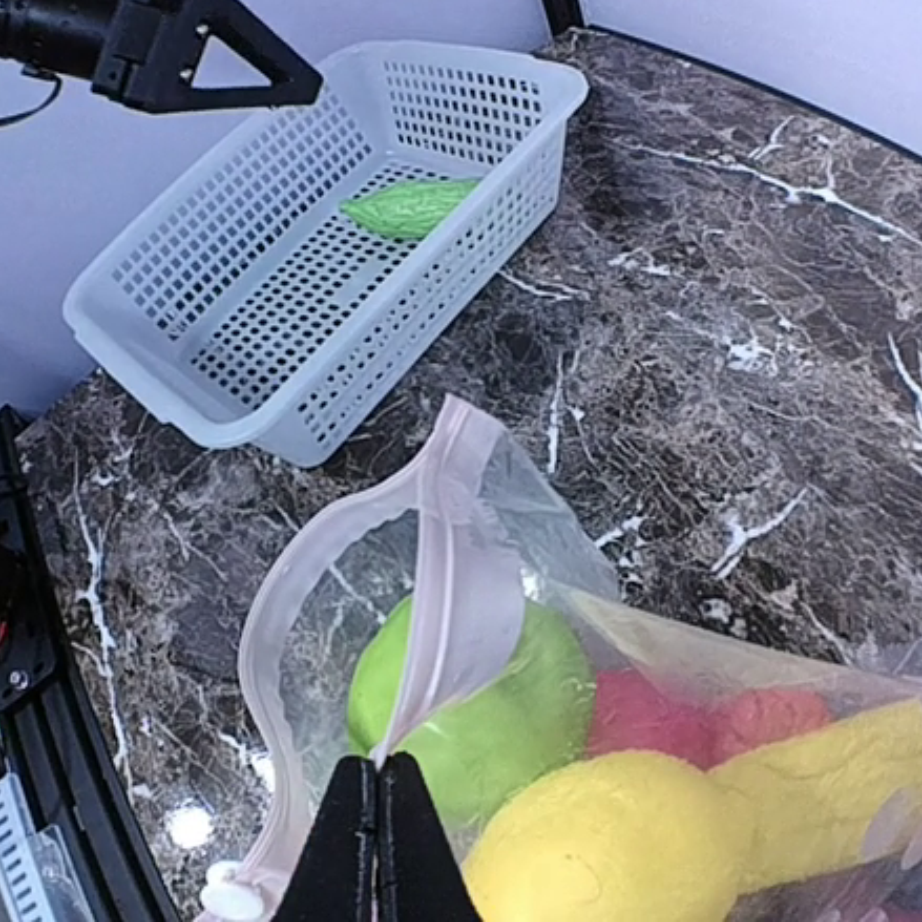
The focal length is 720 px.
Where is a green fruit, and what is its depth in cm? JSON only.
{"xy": [406, 208], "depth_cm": 51.2}
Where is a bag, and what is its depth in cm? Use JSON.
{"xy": [626, 763], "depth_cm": 16.7}
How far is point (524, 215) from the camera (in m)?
0.460
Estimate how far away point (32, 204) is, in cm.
55.7
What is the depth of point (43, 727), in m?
0.422
